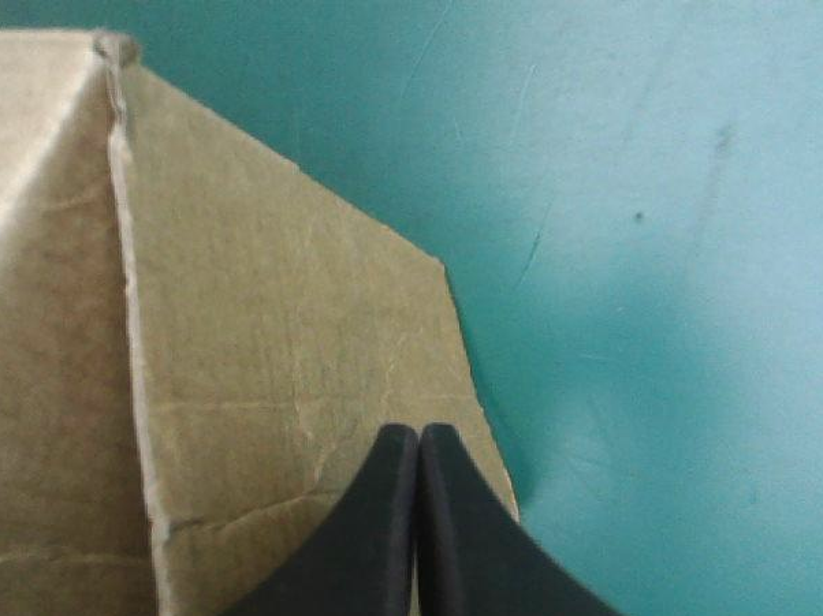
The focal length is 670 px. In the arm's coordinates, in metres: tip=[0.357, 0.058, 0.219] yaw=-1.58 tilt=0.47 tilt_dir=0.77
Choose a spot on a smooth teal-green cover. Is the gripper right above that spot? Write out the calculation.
Smooth teal-green cover: at (622, 171)
Going straight down, the gripper lands at: (537, 370)
Offset right in the picture ≈ 0.029 m
Offset up in the picture ≈ 0.074 m
Picture right, in the arm's axes = (cos(yaw), sin(yaw)) = (cos(-1.58), sin(-1.58)) = (-0.009, -1.000)
Picture up, in the arm's axes = (-sin(yaw), cos(yaw)) = (1.000, -0.009)
Move = offset right · picture right + offset up · picture up = 0.029 · (-0.009, -1.000) + 0.074 · (1.000, -0.009) = (0.074, -0.030) m
Goal = tip + move = (0.357, 0.058) + (0.074, -0.030) = (0.431, 0.028) m
Length of the move = √(0.074² + (-0.030)²) = 0.080 m
Lined up (within 0.02 m)? 0.080 ≥ 0.02, so no
